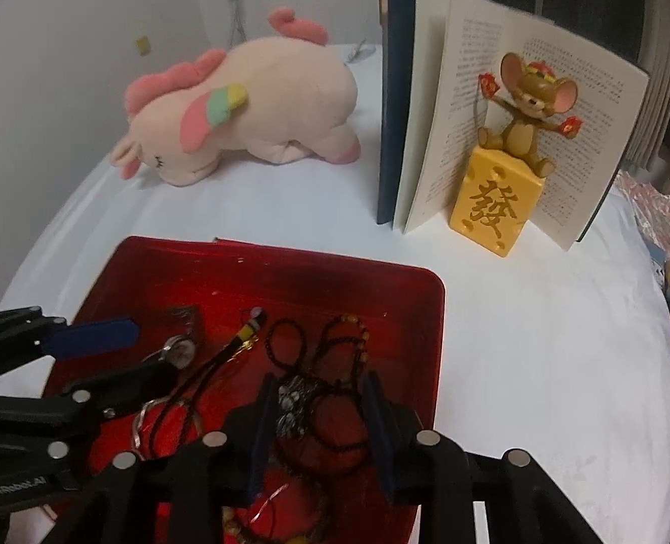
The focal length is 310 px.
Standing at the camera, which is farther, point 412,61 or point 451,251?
point 451,251

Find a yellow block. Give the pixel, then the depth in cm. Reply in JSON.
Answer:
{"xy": [496, 205], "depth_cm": 23.2}

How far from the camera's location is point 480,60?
16.3 centimetres

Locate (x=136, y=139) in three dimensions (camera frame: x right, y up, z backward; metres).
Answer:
(-0.222, 0.159, -0.276)

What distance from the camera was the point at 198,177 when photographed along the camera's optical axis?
1.165ft

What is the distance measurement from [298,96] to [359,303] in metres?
0.218

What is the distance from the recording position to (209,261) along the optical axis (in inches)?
8.59

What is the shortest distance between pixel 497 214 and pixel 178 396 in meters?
0.294

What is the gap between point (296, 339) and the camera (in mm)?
221

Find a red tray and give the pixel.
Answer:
(426,341)

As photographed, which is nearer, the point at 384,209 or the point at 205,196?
the point at 384,209

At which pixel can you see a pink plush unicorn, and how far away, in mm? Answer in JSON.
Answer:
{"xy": [245, 110], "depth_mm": 276}

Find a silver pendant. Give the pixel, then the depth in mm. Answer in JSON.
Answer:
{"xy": [292, 406], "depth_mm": 181}

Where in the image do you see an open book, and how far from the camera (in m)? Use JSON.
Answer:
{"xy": [496, 125], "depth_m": 0.205}

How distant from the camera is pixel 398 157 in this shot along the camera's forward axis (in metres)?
0.219

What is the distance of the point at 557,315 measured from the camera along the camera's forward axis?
214mm

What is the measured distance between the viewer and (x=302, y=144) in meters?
0.347

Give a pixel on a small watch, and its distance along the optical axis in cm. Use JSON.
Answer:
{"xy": [182, 351], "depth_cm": 20.3}

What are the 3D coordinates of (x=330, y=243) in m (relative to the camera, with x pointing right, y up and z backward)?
(-0.004, 0.026, -0.277)

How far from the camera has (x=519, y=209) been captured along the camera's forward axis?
21.7 cm

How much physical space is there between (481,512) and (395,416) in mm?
135

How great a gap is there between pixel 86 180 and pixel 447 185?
64.9 centimetres

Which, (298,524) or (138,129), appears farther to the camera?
(138,129)
